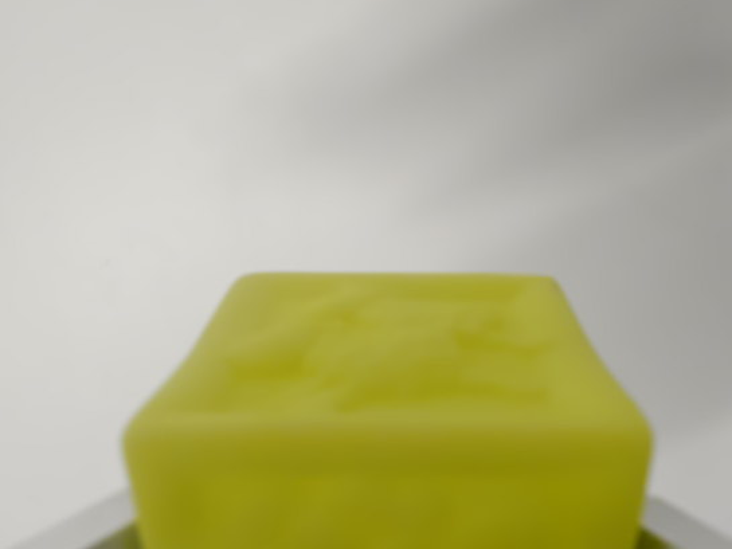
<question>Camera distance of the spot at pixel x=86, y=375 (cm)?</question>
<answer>36 centimetres.</answer>
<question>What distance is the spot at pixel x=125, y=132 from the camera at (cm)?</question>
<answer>32 centimetres.</answer>
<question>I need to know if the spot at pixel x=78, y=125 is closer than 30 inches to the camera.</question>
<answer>Yep.</answer>
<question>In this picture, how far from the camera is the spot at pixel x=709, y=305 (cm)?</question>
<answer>33 centimetres.</answer>
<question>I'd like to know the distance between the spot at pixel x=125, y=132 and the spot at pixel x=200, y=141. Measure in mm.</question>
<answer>34 millimetres.</answer>
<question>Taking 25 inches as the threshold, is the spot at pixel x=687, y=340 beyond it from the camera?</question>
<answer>Nope.</answer>
